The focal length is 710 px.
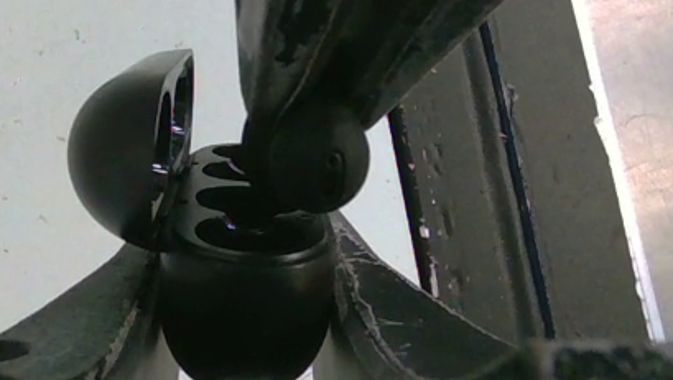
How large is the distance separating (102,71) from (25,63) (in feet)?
0.111

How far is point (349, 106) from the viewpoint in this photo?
88mm

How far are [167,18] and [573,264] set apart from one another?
0.242m

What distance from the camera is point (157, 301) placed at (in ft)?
0.324

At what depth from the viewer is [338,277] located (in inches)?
4.07

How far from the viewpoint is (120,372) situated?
7.0 centimetres

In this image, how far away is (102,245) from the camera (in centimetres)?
30.3

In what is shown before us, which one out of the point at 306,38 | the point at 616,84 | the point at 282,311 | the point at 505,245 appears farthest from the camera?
the point at 616,84

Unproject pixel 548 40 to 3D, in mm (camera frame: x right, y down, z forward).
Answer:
(115, -83, 398)

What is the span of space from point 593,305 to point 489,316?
6.0 centimetres

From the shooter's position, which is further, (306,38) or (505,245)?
(505,245)

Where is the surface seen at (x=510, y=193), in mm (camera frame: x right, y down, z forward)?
(88, 1, 379)

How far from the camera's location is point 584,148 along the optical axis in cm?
39.7

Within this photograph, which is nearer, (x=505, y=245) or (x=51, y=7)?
(x=51, y=7)

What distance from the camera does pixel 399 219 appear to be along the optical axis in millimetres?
357

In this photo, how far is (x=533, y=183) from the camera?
383 millimetres

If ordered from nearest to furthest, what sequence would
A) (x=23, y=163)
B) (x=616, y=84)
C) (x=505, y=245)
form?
(x=23, y=163) → (x=505, y=245) → (x=616, y=84)

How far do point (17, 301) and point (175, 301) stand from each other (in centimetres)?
22.5

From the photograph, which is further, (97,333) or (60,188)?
(60,188)

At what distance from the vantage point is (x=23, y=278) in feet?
0.950

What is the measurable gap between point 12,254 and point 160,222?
0.222 m

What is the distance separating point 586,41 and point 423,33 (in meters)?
0.365

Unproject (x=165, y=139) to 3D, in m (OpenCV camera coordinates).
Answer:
(-0.025, -0.007, 0.101)
